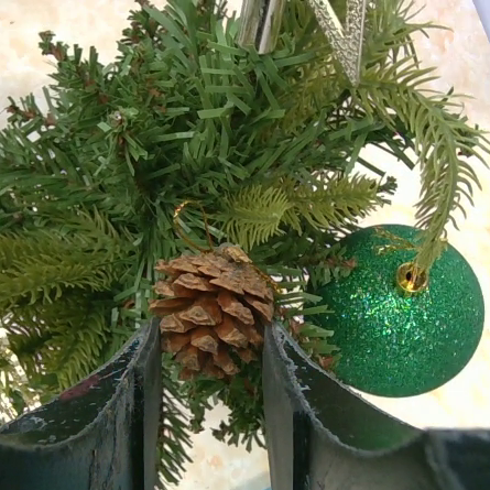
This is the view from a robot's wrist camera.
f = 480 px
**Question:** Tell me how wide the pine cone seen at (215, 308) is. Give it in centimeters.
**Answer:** 3.3 centimeters

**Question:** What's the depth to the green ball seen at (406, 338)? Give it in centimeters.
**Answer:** 18.4 centimeters

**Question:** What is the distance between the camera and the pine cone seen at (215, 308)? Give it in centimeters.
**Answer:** 13.1 centimeters

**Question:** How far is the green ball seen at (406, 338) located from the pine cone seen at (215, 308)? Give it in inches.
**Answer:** 3.6 inches

